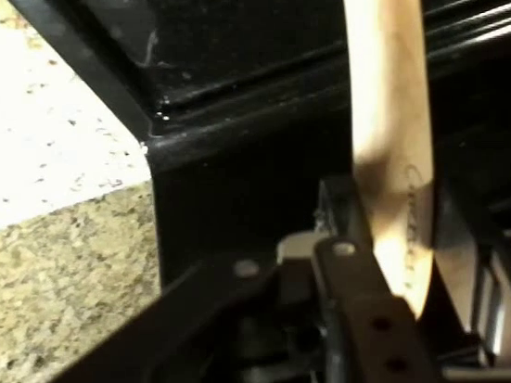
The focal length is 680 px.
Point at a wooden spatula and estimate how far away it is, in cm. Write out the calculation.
Position in the image: (386, 44)
Edges: (350, 71), (426, 64)
Apparent span = √((426 - 350)² + (71 - 64)²) = 76 px
True span ≈ 1.8 cm
Distance from the camera = focal length × true span / apparent span = 680 × 1.8 / 76 = 16.1 cm
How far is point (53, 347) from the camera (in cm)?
44.0
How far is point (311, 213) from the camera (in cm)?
31.4
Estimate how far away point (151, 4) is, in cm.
29.1
